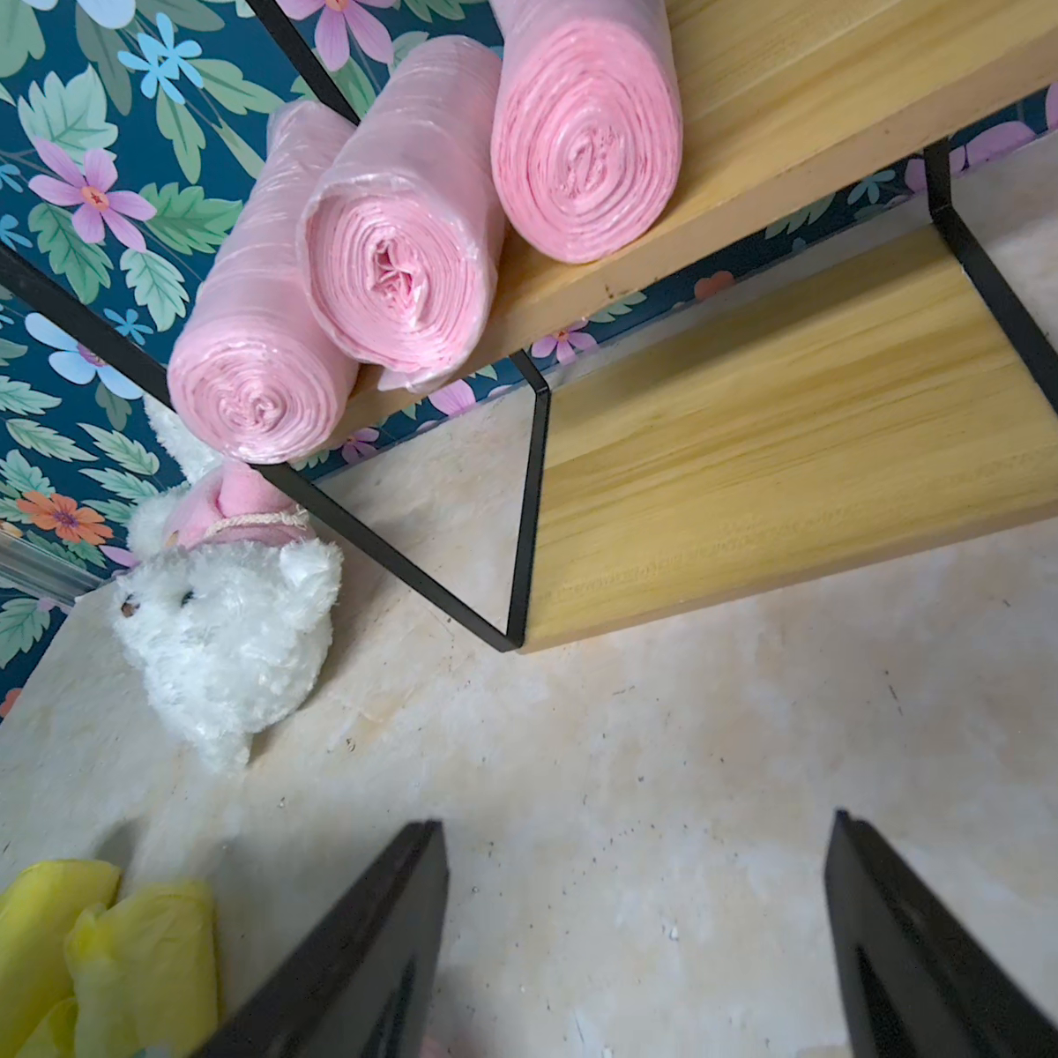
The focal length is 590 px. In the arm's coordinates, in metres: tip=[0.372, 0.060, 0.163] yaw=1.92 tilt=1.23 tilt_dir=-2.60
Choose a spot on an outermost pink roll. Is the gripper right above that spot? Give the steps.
Outermost pink roll: at (587, 137)
Spot straight below the gripper: (852, 971)
Error right in the image ≈ 0.014 m, after correcting for the viewing angle (in raw pixels, the point is left of the landing spot)
Error up in the image ≈ 0.126 m
Image right, in the arm's axes = (cos(yaw), sin(yaw)) = (cos(1.92), sin(1.92)) = (-0.342, 0.940)
Image up, in the arm's axes = (-sin(yaw), cos(yaw)) = (-0.940, -0.342)
Move = error right * image right + error up * image up = 0.014 * (-0.342, 0.940) + 0.126 * (-0.940, -0.342) = (-0.123, -0.030) m
Goal = tip + move = (0.372, 0.060) + (-0.123, -0.030) = (0.249, 0.030) m
Distance to move = sqrt((-0.123)^2 + (-0.030)^2) = 0.127 m
Lined up (within 0.02 m)? 0.127 >= 0.02, so no
